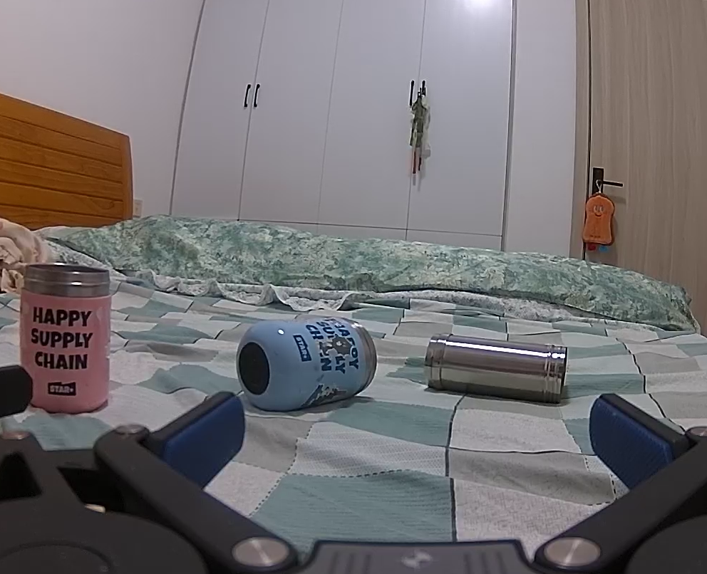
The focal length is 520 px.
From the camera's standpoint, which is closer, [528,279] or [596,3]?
[528,279]

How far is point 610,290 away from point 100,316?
1.074 meters

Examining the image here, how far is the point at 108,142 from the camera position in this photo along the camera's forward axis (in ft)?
7.184

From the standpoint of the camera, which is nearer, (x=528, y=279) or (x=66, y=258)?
(x=528, y=279)

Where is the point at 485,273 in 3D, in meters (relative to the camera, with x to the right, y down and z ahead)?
(0.301, -0.031, 1.187)

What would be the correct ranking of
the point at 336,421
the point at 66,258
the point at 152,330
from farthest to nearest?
the point at 66,258, the point at 152,330, the point at 336,421

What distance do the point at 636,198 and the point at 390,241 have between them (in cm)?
146.0

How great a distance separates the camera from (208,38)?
2.755 metres

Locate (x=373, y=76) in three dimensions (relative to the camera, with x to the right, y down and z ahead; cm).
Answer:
(8.3, -103.8, 248.3)

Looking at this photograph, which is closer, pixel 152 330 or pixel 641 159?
pixel 152 330

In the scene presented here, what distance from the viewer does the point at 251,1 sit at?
8.773 feet

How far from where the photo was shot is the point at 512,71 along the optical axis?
90.36 inches

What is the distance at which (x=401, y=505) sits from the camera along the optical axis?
274 mm

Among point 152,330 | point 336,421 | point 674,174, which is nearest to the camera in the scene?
point 336,421

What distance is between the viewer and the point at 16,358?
48.7cm

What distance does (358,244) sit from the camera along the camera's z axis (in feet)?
4.538

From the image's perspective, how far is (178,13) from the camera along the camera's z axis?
2585mm

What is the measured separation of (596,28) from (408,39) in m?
0.944

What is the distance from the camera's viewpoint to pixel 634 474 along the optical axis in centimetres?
10.0

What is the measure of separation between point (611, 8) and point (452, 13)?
0.812 m

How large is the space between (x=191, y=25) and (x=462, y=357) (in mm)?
2882

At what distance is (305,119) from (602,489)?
2539 mm

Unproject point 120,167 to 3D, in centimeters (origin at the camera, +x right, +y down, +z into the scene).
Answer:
(-110.5, -54.6, 227.3)
